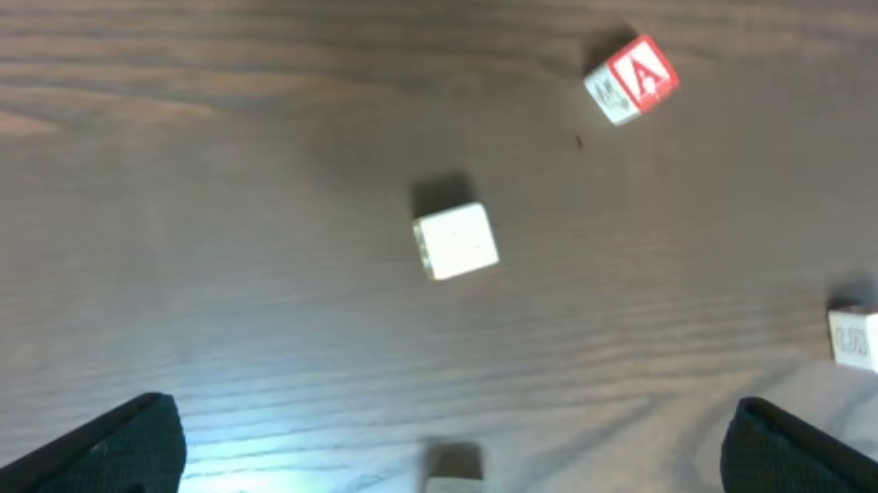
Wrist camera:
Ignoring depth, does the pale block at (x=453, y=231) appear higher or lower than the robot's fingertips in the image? higher
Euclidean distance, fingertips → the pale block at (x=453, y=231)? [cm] 18.1cm
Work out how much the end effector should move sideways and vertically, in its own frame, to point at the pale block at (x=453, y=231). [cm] 0.3cm right / 5.4cm down
